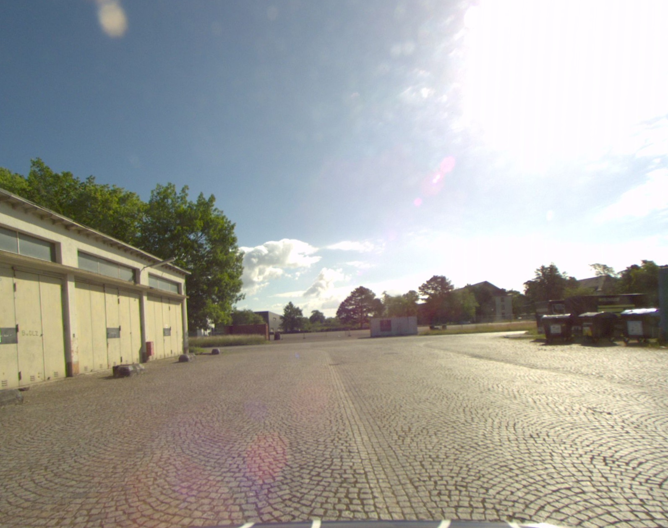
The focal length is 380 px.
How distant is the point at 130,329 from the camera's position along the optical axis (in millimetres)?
17617

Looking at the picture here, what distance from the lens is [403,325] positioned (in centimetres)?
5130

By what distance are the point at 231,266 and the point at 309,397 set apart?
75.4ft

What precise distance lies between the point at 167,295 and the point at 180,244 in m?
5.69

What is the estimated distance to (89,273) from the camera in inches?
595

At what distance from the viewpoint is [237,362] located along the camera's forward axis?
1817 cm

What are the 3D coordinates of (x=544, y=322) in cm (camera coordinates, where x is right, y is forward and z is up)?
(1102, 2042, -314)

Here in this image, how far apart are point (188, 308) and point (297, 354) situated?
10427mm

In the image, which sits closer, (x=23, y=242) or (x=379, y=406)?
(x=379, y=406)

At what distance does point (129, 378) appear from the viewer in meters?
12.4

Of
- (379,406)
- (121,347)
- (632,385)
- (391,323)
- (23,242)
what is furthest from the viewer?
(391,323)

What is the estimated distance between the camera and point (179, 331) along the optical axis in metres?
23.8

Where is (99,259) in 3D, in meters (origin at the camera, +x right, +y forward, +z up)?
(-9.87, 15.84, 0.15)

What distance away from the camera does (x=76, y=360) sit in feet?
43.3

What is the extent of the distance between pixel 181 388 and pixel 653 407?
1080 cm

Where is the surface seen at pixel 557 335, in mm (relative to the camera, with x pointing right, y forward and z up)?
(11608, 20087, -3811)

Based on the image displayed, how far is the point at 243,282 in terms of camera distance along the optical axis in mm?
33229

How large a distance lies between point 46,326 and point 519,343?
22011 mm

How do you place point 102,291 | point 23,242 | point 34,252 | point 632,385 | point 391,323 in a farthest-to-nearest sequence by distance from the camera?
point 391,323 → point 102,291 → point 34,252 → point 23,242 → point 632,385

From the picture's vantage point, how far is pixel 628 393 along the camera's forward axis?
775cm

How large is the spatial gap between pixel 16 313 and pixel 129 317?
683 centimetres

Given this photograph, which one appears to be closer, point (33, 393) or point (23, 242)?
point (33, 393)

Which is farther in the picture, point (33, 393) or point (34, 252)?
point (34, 252)
